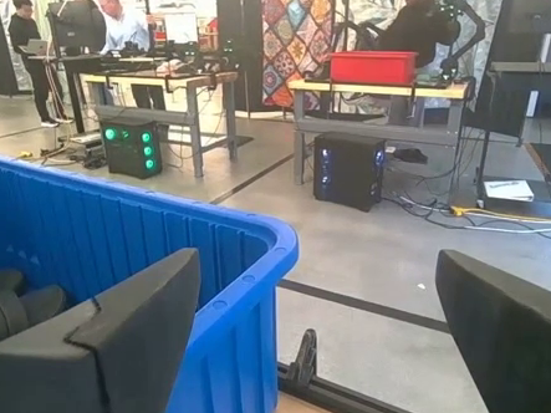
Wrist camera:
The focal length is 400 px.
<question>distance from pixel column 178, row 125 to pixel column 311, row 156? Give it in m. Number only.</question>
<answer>1.18</answer>
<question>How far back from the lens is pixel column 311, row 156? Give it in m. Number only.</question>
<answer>3.43</answer>
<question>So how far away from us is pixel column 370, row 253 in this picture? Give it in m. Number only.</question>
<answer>2.35</answer>
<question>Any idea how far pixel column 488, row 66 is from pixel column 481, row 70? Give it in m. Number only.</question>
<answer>0.14</answer>
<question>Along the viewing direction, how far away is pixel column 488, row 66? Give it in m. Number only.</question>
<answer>2.68</answer>
